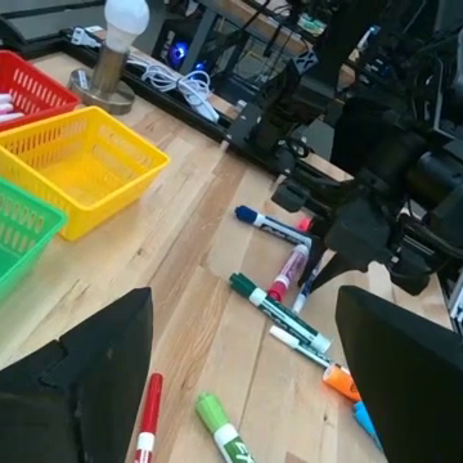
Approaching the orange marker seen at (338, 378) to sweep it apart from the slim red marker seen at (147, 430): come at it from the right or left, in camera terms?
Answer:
left
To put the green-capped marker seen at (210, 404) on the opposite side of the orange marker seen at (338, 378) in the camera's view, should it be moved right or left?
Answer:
right
